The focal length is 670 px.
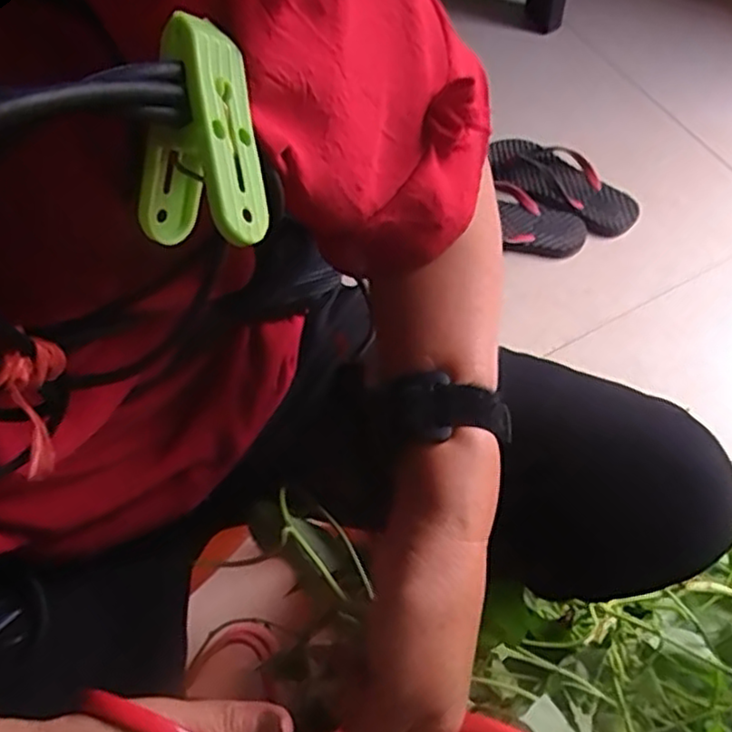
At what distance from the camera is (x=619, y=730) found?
61.4cm

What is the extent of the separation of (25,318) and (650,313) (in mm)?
1030

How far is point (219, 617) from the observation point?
0.838 metres

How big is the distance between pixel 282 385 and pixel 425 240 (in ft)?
0.580

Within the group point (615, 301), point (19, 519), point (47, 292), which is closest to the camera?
point (47, 292)

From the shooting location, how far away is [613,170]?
1.311 m

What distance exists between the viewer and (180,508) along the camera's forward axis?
16.92 inches

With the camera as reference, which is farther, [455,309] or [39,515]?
[39,515]

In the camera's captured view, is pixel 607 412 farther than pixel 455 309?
Yes

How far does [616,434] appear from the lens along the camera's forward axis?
431 mm

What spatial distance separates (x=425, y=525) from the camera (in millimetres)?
308

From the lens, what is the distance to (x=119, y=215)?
0.242 metres

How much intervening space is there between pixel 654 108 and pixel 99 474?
1.287 m

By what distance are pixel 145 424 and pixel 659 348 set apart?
0.880 meters

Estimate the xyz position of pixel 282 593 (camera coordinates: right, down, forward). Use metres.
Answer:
(-0.107, 0.293, 0.858)

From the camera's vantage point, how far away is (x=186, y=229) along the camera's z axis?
188 millimetres

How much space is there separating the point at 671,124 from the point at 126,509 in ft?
4.128

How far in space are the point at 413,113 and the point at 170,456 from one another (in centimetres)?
25.1

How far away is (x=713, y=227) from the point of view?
116.9 cm

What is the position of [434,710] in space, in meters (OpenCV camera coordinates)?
(0.030, 0.150, 0.289)

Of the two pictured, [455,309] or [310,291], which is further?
[310,291]

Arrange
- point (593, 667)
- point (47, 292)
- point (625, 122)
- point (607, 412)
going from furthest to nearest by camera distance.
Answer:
1. point (625, 122)
2. point (593, 667)
3. point (607, 412)
4. point (47, 292)

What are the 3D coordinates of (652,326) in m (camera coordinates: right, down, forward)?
(0.460, -0.064, 1.070)
